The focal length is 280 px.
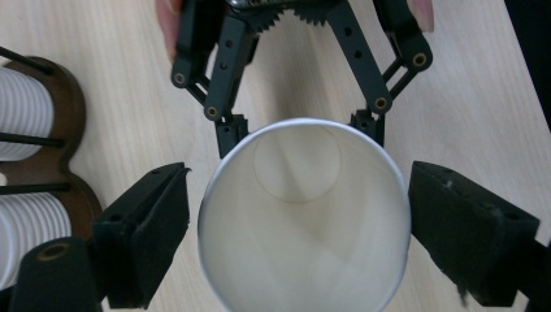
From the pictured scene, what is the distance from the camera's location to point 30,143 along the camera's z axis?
0.686 ft

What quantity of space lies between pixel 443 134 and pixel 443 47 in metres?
0.062

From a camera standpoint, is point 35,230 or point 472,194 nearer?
point 472,194

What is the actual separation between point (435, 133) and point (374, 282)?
0.483ft

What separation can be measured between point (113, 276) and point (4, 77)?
9.26 inches

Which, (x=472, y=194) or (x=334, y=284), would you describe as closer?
(x=472, y=194)

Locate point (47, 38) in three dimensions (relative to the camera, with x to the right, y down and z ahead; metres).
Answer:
(-0.208, -0.108, 0.255)

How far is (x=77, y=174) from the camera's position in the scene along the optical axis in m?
0.243

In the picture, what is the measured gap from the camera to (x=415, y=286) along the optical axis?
195 millimetres

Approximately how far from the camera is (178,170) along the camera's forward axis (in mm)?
89

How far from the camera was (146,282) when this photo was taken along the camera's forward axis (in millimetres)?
65

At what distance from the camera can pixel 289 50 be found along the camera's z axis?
21.7 cm

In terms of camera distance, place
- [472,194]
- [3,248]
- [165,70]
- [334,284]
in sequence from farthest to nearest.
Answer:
[165,70], [3,248], [334,284], [472,194]

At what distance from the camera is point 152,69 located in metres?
0.236

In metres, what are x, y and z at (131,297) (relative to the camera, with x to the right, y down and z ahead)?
(-0.033, 0.032, 0.064)

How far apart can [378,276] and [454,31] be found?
19.2 centimetres

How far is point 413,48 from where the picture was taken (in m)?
0.114
